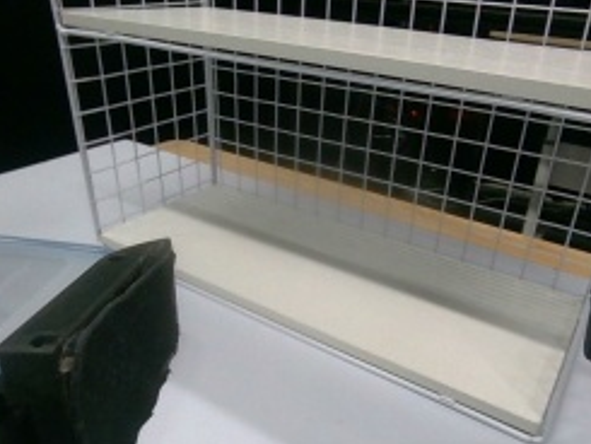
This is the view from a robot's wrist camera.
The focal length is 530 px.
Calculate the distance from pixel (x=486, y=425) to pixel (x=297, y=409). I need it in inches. 4.5
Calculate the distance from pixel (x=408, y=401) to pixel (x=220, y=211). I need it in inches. 11.2
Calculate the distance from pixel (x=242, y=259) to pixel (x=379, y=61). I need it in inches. 8.9
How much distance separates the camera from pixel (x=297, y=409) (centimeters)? 31.4
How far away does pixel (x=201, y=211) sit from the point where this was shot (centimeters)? 53.2
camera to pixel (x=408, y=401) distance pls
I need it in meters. 0.320
